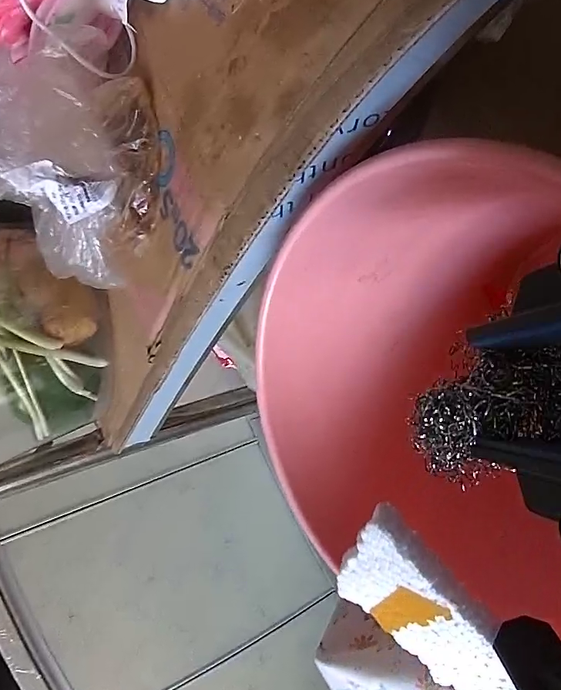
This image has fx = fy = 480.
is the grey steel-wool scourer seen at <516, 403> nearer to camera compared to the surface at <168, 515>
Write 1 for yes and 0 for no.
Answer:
1
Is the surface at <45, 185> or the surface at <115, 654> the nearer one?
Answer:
The surface at <45, 185>
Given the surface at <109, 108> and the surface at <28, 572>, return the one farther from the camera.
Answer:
The surface at <28, 572>
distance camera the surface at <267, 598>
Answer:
91.7 centimetres
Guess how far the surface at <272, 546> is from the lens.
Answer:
98.7 centimetres
